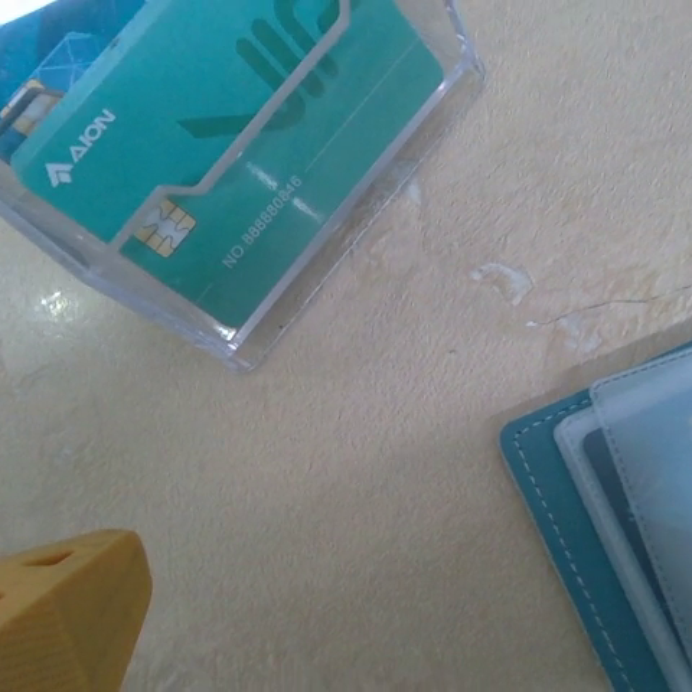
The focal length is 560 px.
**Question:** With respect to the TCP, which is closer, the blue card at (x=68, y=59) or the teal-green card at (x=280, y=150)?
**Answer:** The teal-green card is the nearer one.

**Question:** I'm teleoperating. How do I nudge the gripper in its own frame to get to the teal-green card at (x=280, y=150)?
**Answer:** The gripper should go 33 mm left, 55 mm up and 67 mm forward.

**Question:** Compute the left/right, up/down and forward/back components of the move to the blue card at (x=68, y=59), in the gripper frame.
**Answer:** In the tool frame, the offset from the fingertips to the blue card at (x=68, y=59) is 76 mm left, 74 mm up and 65 mm forward.

